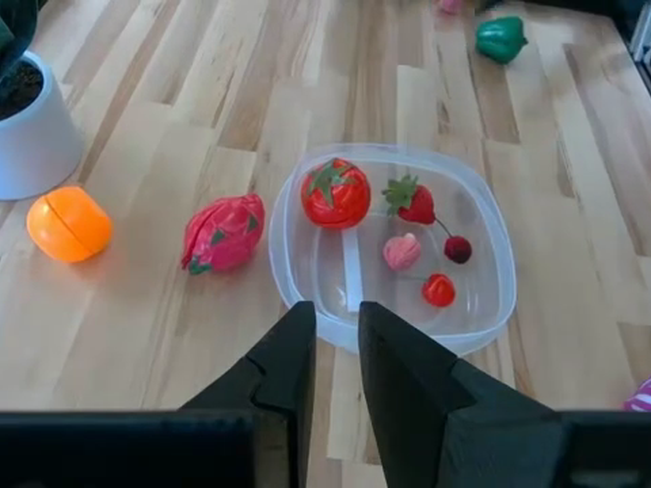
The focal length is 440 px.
depth check: the tomato @ (x=334, y=193) vs the strawberry @ (x=411, y=199), which is farther Answer: the strawberry
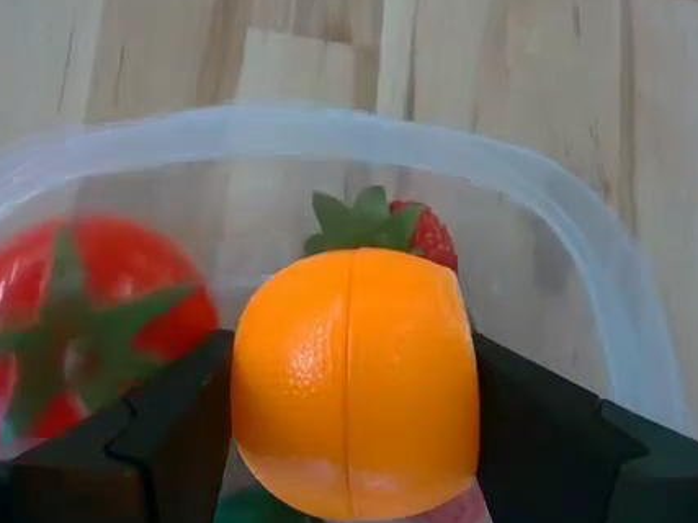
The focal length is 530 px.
depth check: the round orange @ (x=353, y=383) vs the spot at (x=178, y=226), which is farther Answer: the spot at (x=178, y=226)
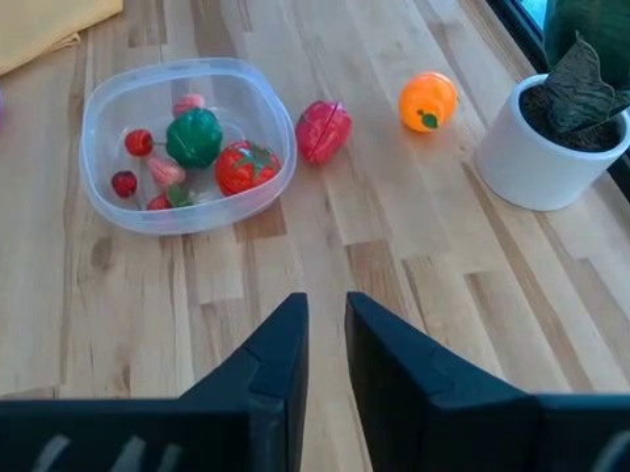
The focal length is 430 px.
depth check: the tupperware @ (x=100, y=184) vs the spot at (x=285, y=354), which is farther Answer: the tupperware @ (x=100, y=184)
